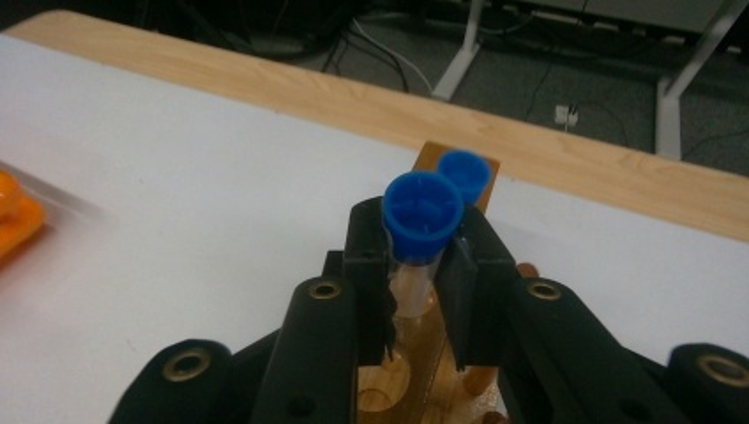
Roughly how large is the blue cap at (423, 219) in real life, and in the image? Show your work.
True size ≈ 2.0 cm
Edge pixels: (423, 172), (423, 262)
Apparent size = 262 − 172 = 90 px
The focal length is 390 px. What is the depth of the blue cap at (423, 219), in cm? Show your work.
Distance from the camera = focal length × true size ÷ apparent size = 390 × 2.0 ÷ 90 = 8.7 cm
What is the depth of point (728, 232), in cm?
27.7
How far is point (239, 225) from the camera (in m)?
0.25
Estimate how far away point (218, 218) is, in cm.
25.6
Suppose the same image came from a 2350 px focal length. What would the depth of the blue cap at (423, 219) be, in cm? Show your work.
Distance from the camera = focal length × true size ÷ apparent size = 2350 × 2.0 ÷ 90 = 52.2 cm
